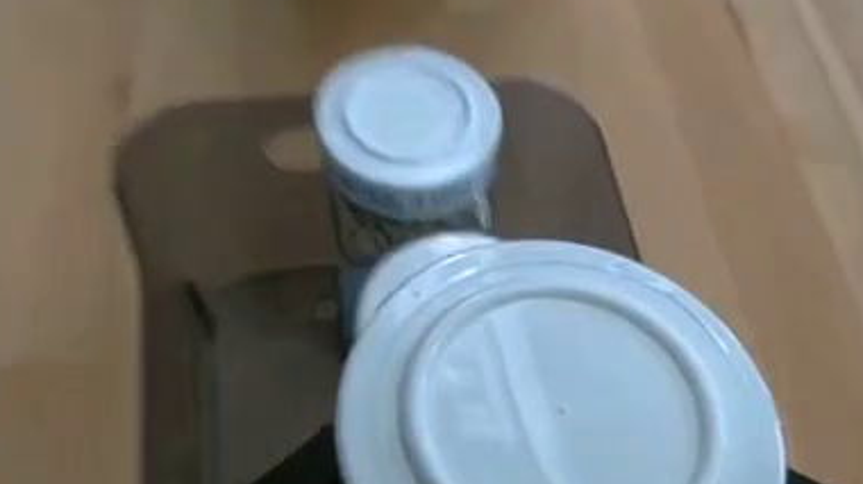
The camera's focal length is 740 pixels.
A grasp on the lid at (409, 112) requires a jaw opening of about 4.4 cm.
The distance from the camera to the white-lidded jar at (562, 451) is 7.0 cm.
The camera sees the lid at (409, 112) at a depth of 17.5 cm.
